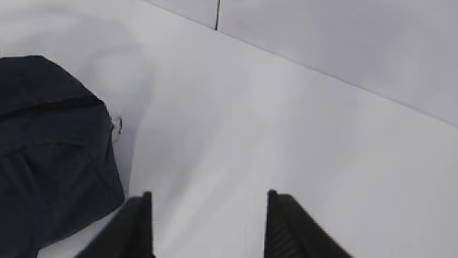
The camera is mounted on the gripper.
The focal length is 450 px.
Prompt: In the direction the gripper is pointing, how far off is the bag near x=16, y=170?
a: 36.1cm
b: 20.2cm
Response: b: 20.2cm

Prompt: In the photo, does the bag near x=16, y=170 appear to the left of the hand?
a: Yes
b: No
Response: a: Yes

